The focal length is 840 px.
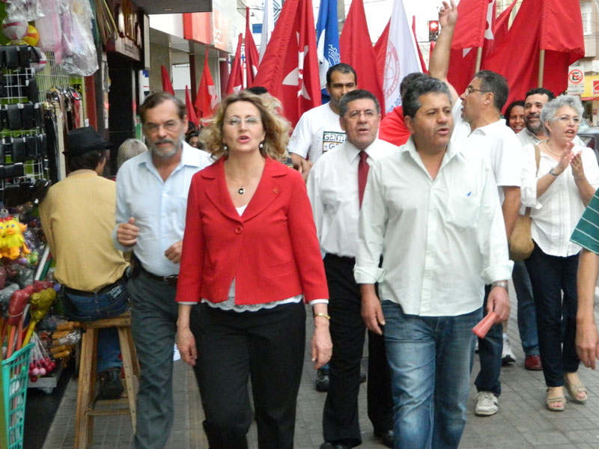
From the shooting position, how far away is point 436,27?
35.5 meters

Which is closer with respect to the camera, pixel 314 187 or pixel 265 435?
pixel 265 435

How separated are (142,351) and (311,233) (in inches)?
49.0

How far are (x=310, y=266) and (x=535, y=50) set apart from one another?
5509 mm

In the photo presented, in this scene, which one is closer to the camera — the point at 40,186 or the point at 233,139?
the point at 233,139

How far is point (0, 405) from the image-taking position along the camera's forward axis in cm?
411

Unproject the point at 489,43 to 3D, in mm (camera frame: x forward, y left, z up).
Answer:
(8945, -2016, 1920)

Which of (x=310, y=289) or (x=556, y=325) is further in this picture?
(x=556, y=325)

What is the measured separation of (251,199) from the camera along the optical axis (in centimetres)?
370

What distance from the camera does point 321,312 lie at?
3746mm

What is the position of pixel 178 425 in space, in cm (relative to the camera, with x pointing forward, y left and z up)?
(568, 82, -136)

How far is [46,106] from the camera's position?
6.69 metres

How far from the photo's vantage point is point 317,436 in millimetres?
5363

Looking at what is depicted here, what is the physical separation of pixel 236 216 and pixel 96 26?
647 cm

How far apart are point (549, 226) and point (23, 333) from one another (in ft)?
11.4

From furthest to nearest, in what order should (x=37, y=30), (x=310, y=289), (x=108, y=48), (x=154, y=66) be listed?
(x=154, y=66), (x=108, y=48), (x=37, y=30), (x=310, y=289)

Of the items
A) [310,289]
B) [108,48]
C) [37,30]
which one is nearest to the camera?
[310,289]

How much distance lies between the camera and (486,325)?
3795 mm

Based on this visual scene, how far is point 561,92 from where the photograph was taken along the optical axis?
28.0ft

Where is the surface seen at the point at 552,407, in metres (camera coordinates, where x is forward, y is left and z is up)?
(5.70, -1.72, -1.24)

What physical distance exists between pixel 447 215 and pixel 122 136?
995 centimetres

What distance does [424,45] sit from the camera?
197 feet

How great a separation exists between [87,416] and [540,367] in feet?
11.8
